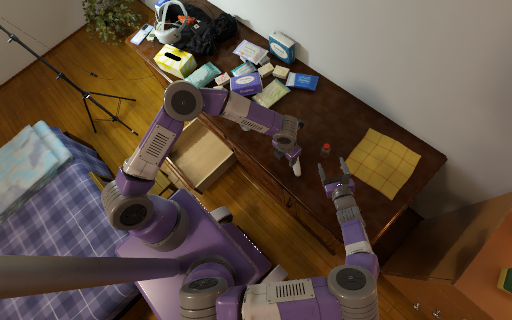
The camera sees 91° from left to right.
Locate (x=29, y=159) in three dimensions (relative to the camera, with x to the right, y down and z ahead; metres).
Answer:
(-1.406, -0.003, 1.567)

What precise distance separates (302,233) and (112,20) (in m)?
2.64

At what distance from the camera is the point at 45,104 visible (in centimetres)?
241.5

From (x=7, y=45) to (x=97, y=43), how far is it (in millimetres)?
766

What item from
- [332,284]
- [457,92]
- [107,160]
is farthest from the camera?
[107,160]

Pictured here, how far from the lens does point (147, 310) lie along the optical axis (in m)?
1.62

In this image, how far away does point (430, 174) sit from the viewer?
103.6 cm

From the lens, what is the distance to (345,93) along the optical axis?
1231mm

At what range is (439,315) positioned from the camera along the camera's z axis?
1.15 metres

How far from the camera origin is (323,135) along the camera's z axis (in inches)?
45.88

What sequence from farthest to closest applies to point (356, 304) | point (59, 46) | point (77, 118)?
1. point (59, 46)
2. point (77, 118)
3. point (356, 304)

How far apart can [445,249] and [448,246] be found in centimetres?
1.7

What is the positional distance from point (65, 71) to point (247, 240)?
2.55 m

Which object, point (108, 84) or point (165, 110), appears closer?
point (165, 110)

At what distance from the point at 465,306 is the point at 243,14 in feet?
5.36

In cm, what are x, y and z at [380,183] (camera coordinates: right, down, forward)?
(51.7, 9.8, 104.9)

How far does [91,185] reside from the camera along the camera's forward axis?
153.4 centimetres

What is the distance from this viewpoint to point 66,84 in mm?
2474

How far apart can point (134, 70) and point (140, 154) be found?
216.4 centimetres

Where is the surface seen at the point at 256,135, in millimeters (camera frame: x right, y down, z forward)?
(2, -118, 1215)

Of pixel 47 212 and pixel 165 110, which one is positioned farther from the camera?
pixel 47 212

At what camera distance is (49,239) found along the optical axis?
1.43m

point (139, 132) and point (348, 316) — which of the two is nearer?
point (348, 316)
